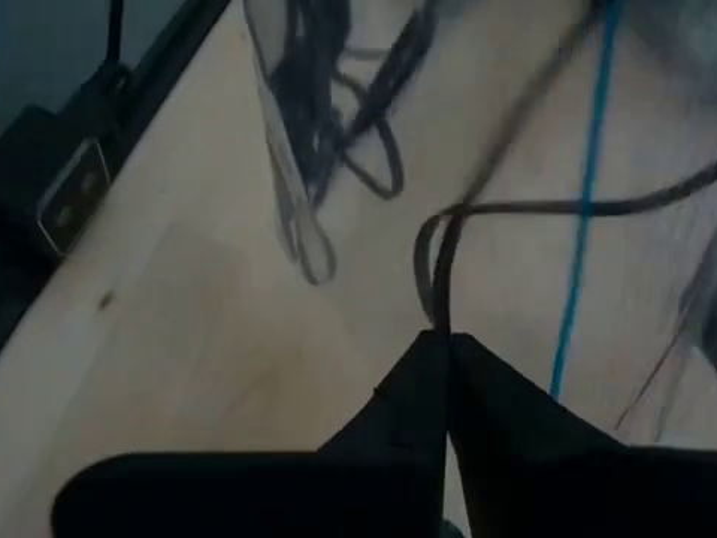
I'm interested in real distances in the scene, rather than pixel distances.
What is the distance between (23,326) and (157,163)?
9.8 centimetres

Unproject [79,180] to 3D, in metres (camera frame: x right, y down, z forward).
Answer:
(-0.113, -0.036, 0.205)

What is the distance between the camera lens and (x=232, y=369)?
24.1cm

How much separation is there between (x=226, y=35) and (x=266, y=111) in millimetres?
53

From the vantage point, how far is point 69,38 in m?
0.263

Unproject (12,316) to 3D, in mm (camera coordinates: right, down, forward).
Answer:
(-146, 20, 216)

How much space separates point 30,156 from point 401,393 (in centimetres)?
18.3

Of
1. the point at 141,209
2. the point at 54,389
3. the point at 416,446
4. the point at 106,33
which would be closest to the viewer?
the point at 416,446

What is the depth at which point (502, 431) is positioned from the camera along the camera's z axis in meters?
0.062

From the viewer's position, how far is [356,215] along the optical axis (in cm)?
29.4

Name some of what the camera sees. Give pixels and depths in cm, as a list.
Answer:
- bare table [214, 301]: 24.9 cm

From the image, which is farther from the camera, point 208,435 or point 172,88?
point 172,88

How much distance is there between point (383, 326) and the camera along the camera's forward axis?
279mm

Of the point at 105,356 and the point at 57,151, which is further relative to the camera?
the point at 105,356

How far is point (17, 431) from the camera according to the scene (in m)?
0.204

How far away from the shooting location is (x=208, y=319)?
0.245 metres

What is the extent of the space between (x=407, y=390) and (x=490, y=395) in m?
0.013

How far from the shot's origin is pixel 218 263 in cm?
25.6
